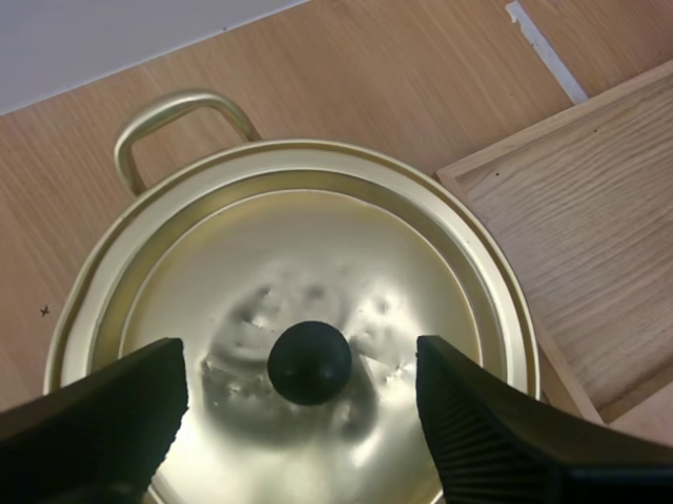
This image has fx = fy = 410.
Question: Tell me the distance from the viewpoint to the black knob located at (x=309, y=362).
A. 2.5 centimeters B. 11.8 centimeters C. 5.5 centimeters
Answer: B.

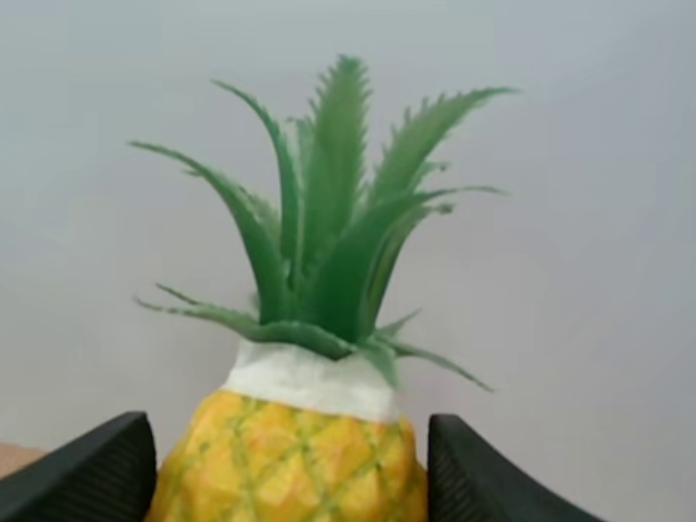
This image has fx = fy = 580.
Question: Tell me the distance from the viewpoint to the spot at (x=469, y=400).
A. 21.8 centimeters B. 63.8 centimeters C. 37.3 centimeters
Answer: C.

